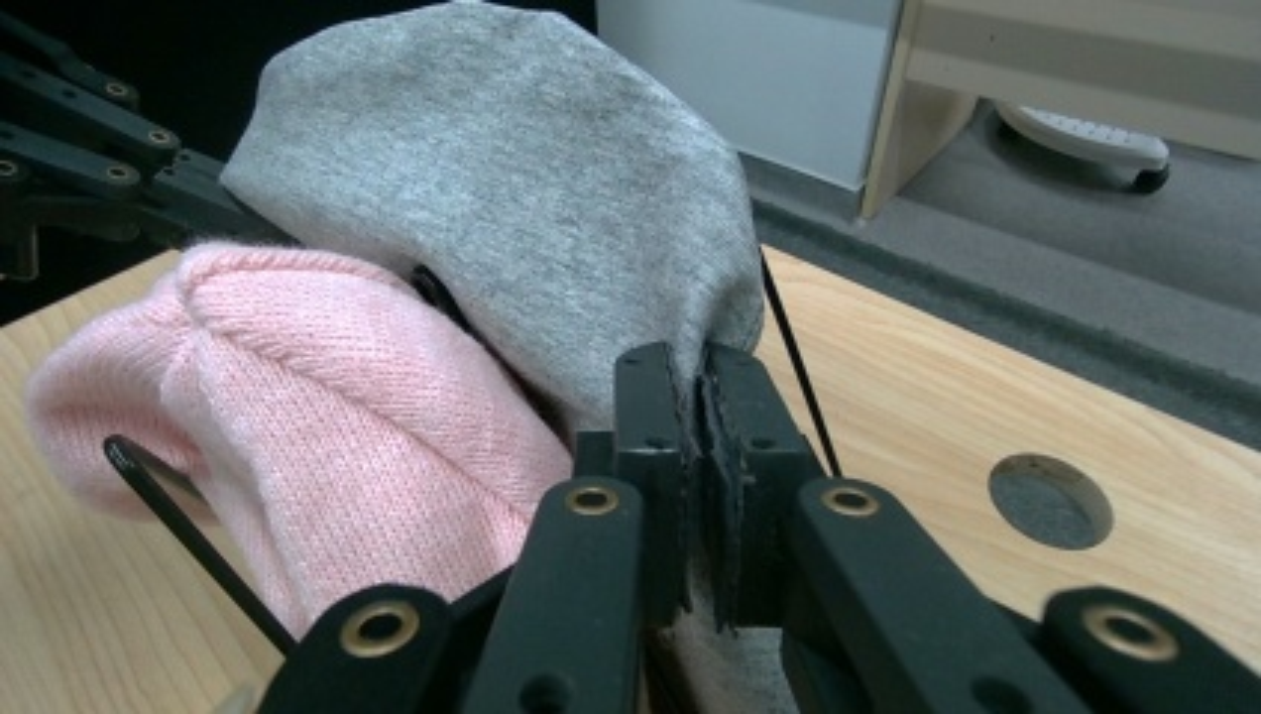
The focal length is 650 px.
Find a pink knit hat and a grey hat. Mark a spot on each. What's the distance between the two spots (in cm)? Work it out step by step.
Pink knit hat: at (370, 453), depth ≈ 11.0 cm
Grey hat: at (465, 147), depth ≈ 15.3 cm
Difference across the image ≈ 6.6 cm
Depth difference = 15.3 − 11.0 = 4.3 cm
Distance = √(difference across the image² + depth difference²) = √(6.6² + 4.3²) = 7.9 cm
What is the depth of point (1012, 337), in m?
1.16
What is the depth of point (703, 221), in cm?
12.2
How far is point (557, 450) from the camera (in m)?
0.12
